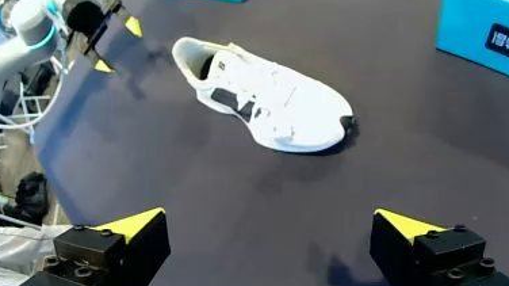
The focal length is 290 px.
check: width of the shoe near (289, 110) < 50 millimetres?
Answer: No
